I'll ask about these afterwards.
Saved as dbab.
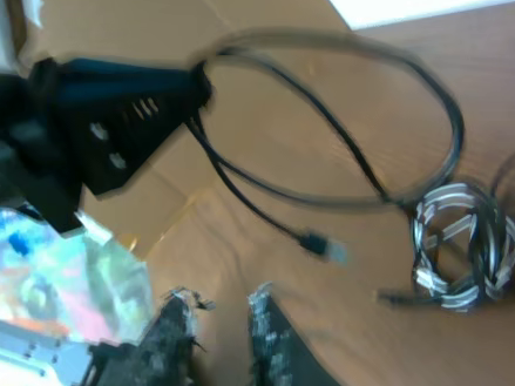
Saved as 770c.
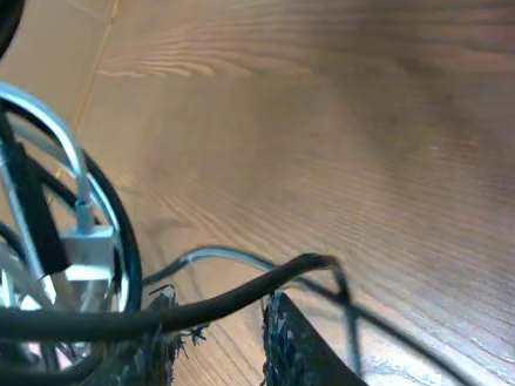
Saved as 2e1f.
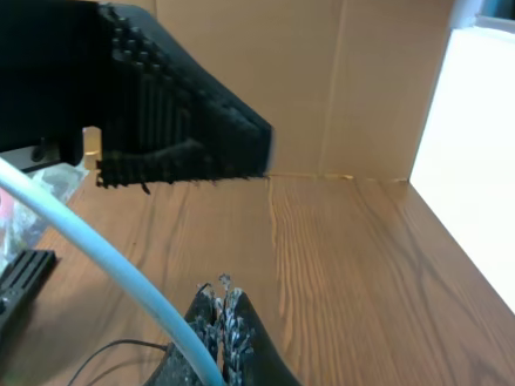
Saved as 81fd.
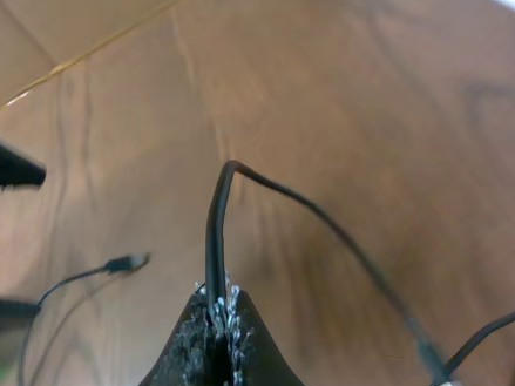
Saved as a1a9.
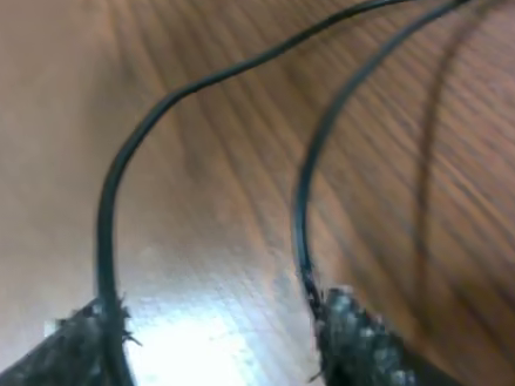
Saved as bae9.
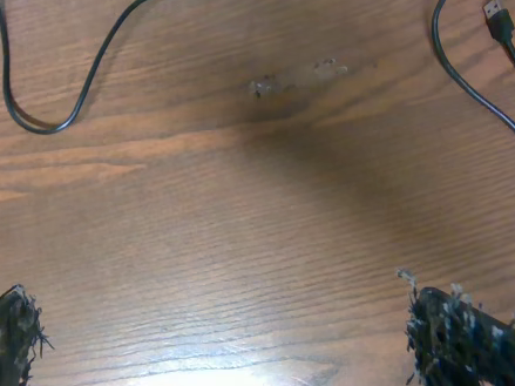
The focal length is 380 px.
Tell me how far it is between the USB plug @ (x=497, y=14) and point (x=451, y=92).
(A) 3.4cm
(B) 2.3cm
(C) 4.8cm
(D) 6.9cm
D

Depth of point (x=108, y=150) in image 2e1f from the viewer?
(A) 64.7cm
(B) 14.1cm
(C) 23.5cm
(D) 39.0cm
B

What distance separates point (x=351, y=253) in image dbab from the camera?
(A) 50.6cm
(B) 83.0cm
A

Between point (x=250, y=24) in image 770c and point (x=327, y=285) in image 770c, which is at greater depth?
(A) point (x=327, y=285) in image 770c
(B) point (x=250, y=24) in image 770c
B

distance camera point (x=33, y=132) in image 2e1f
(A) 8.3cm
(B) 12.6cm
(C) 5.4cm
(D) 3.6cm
B

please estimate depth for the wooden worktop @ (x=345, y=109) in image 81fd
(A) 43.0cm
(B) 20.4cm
A

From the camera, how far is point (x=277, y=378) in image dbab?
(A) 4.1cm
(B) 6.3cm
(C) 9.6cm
B

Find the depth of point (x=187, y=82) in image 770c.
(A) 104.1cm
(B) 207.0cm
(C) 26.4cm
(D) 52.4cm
D

